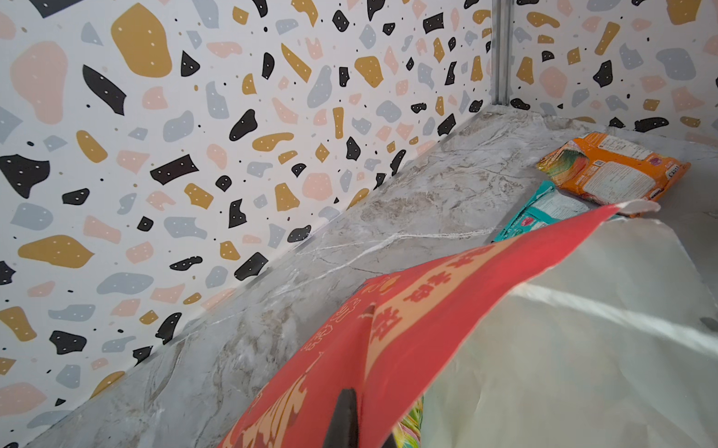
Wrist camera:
Prompt: What's the length of the vector from the surface at column 357, row 251 to the surface at column 415, row 114? Roughly is fine.
Response: 30 cm

Prompt: What's the length of the vector from the surface at column 245, row 273 to the surface at column 101, row 111? Roughly is fine.
Response: 28 cm

Prompt: What's the length of the vector from the surface at column 302, row 155 to the surface at column 187, row 135? Roughly is fine.
Response: 16 cm

Prompt: depth of the surface at column 415, row 114
Roughly is fine.
Response: 61 cm

Prompt: Depth estimate for the surface at column 101, row 111, please. Roughly is fine.
Response: 34 cm

